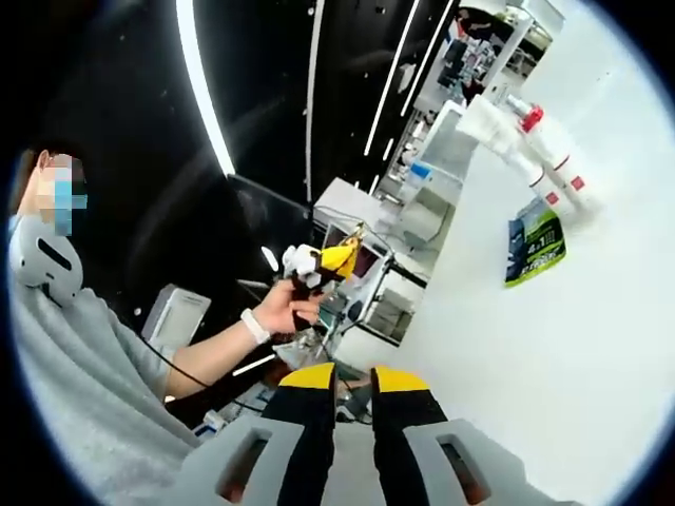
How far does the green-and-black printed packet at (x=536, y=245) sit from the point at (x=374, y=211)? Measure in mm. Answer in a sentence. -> Measured point to point, the point at (x=374, y=211) and the green-and-black printed packet at (x=536, y=245) are 4276 mm apart.
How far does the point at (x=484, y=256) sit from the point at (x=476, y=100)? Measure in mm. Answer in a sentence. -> Measured point to point, the point at (x=476, y=100) and the point at (x=484, y=256) are 294 mm apart.
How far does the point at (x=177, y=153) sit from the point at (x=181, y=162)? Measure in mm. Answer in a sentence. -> Measured point to point, the point at (x=181, y=162) and the point at (x=177, y=153) are 116 mm apart.
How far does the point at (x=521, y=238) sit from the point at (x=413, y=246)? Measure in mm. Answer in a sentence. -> Measured point to point, the point at (x=413, y=246) and the point at (x=521, y=238) are 4164 mm apart.
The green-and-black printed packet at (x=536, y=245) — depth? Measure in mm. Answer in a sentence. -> The green-and-black printed packet at (x=536, y=245) sits 227 mm from the camera.
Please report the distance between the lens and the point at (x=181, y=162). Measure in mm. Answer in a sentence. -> The camera sees the point at (x=181, y=162) at a depth of 1433 mm.
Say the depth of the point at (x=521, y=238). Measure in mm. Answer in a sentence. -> Seen from the camera, the point at (x=521, y=238) lies at a depth of 271 mm.
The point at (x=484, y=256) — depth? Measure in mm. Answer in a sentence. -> The distance from the camera to the point at (x=484, y=256) is 379 mm.
